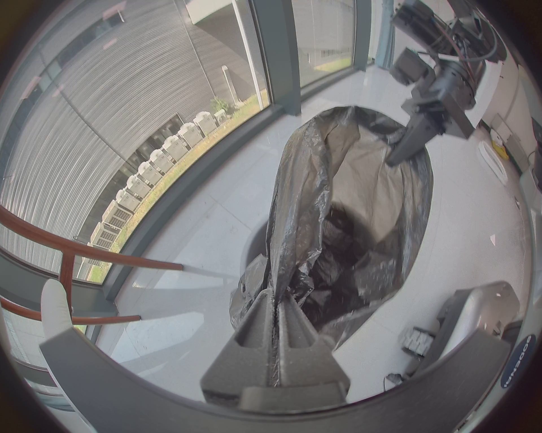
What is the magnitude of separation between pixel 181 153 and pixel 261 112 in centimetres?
48.4

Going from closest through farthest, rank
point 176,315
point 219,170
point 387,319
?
point 387,319 < point 176,315 < point 219,170

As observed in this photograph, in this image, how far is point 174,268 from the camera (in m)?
0.441

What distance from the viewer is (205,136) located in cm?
59.7

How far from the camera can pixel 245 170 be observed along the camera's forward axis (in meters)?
0.618

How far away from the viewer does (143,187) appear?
49.2 centimetres

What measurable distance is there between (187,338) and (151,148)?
0.719 metres

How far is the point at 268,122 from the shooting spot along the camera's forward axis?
71.7 cm

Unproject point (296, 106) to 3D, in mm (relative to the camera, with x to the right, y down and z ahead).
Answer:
(144, -613, 694)

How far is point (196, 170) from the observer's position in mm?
602

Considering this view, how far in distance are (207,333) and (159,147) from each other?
710 millimetres

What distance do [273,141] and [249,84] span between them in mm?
334

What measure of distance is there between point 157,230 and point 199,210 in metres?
0.226

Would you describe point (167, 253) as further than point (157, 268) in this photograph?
Yes

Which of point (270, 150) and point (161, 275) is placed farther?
point (270, 150)

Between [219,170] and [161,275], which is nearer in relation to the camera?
[161,275]

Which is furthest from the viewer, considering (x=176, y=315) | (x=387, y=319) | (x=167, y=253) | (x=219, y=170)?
(x=219, y=170)

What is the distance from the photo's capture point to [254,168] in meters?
0.615

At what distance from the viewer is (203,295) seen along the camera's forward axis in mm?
433

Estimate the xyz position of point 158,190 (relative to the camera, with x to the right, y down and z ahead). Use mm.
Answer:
(-504, -118, 552)

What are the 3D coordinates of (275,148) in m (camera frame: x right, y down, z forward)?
(0.021, -0.317, 0.648)

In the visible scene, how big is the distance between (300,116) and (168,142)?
2.298ft

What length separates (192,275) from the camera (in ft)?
1.532
